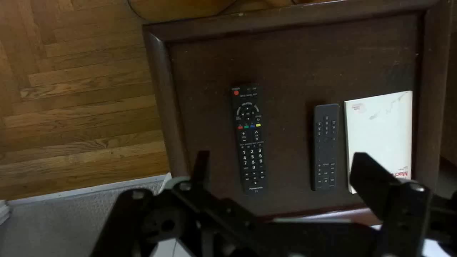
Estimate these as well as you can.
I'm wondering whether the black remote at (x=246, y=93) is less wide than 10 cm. Yes.
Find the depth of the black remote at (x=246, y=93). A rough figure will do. 45 cm.
